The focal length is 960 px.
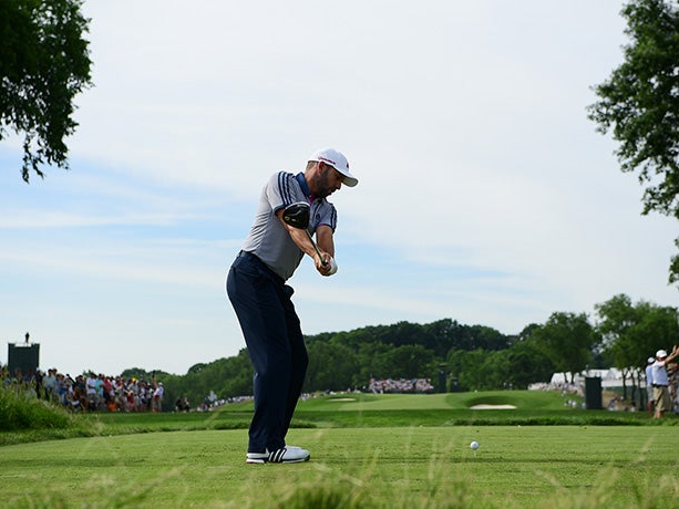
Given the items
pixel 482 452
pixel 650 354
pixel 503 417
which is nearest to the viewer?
pixel 482 452

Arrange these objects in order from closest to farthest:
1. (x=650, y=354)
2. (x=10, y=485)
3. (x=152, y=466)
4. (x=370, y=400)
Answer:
(x=10, y=485)
(x=152, y=466)
(x=370, y=400)
(x=650, y=354)

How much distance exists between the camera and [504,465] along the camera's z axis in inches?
251

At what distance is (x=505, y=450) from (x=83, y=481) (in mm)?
4327

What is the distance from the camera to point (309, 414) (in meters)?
29.1

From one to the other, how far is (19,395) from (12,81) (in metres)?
16.4

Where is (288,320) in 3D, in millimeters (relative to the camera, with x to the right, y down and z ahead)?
(-359, 464, 6769)

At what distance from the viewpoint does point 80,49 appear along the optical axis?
3068 cm

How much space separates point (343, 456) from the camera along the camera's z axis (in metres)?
6.88

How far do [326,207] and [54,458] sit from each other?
2.97 metres

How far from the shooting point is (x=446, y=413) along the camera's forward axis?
3025 cm

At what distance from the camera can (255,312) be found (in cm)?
642

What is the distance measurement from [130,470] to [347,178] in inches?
92.8

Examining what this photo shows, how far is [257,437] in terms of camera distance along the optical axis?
250 inches

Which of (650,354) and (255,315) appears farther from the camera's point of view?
(650,354)

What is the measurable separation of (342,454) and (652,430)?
27.5ft

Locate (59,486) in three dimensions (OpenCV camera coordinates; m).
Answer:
(-1.39, 1.15, 4.76)

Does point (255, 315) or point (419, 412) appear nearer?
point (255, 315)

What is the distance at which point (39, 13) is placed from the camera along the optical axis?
1188 inches

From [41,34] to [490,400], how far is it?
111 feet

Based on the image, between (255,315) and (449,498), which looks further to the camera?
(255,315)

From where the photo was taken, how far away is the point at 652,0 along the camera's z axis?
31085mm

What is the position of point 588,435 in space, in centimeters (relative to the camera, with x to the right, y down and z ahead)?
(322, 234, 1238)
